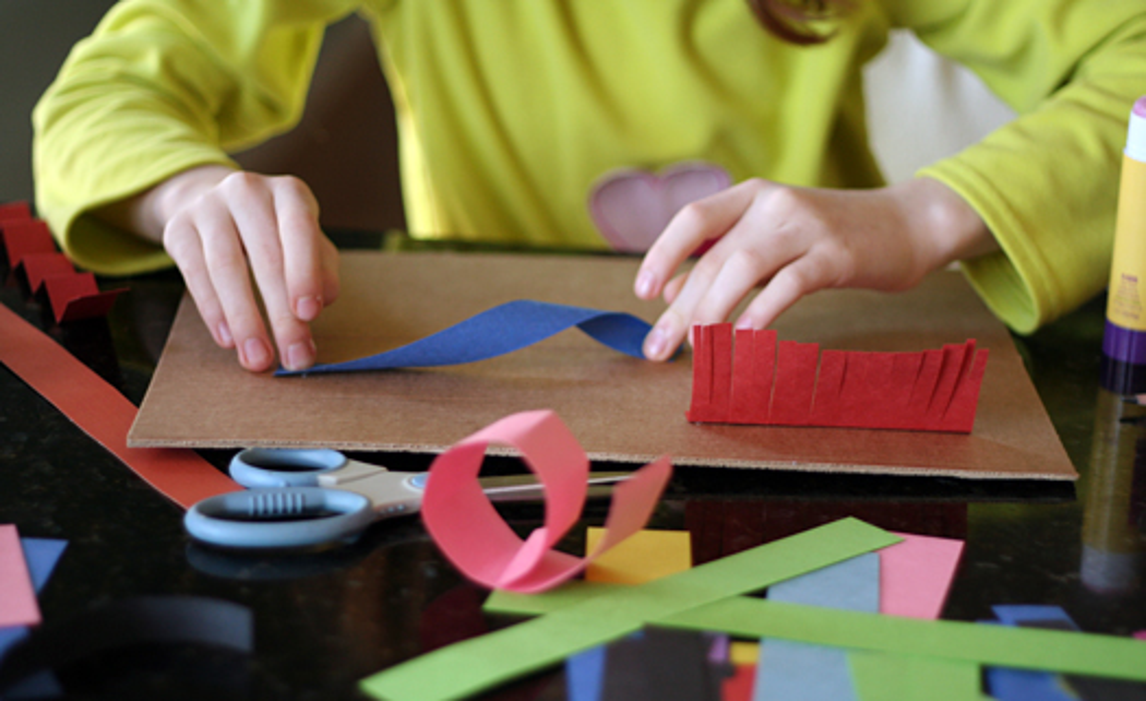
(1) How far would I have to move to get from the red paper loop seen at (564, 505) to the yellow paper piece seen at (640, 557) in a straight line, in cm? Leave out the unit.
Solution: 2.8
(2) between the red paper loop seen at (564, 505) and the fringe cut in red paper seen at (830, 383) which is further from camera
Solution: fringe cut in red paper
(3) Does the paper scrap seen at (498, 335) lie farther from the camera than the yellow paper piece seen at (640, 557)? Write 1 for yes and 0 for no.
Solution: 1
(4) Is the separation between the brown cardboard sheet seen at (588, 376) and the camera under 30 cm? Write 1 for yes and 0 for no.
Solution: 0
